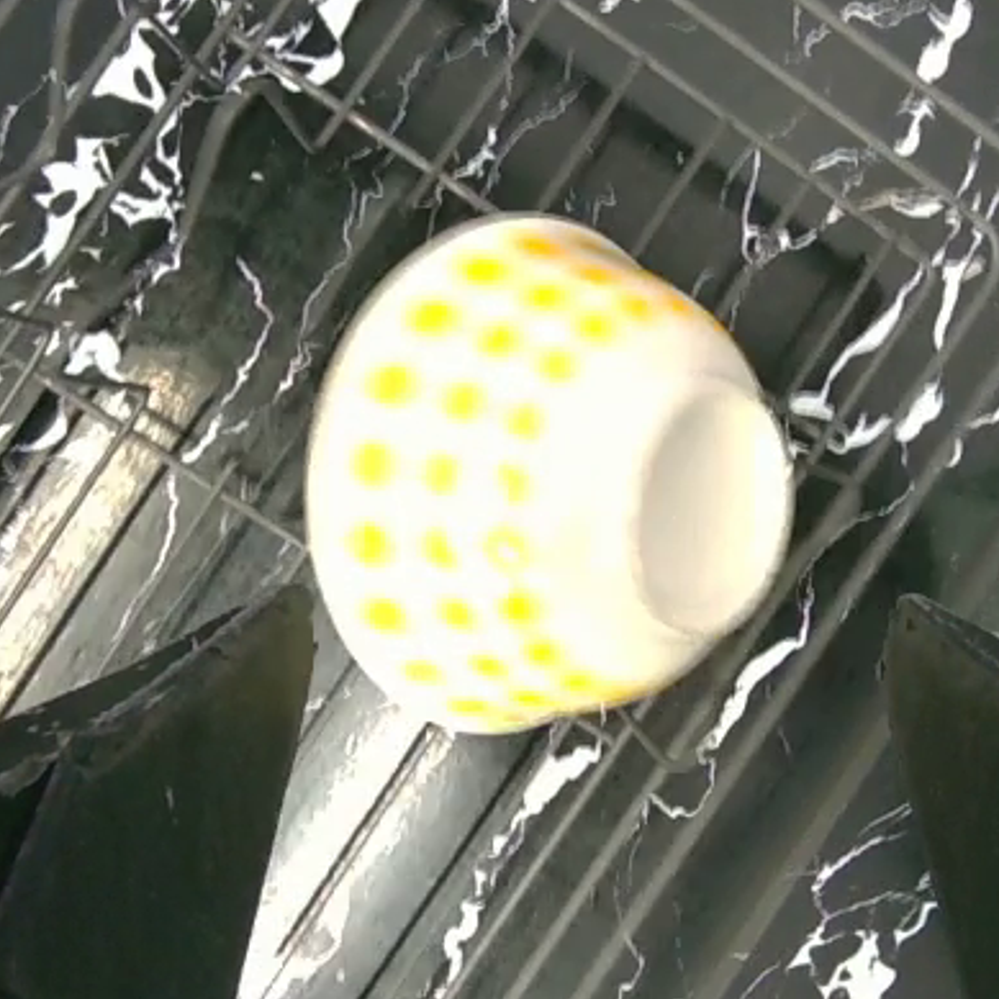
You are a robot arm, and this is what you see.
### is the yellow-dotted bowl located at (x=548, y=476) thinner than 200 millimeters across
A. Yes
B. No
A

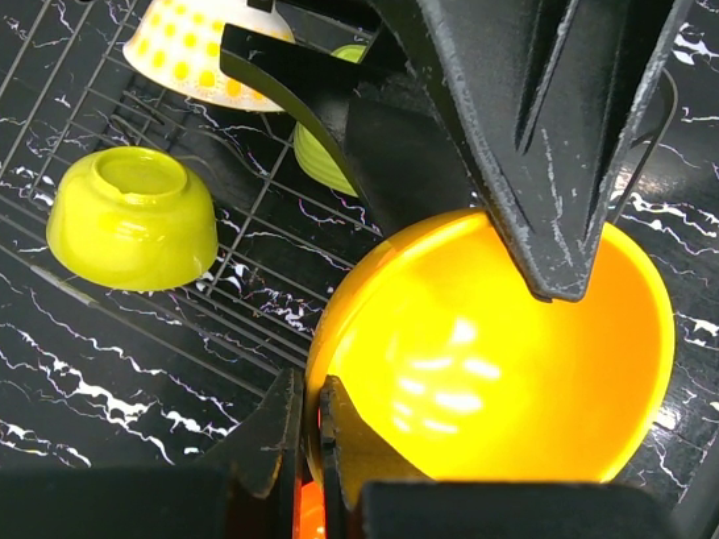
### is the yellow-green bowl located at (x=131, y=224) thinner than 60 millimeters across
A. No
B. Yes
A

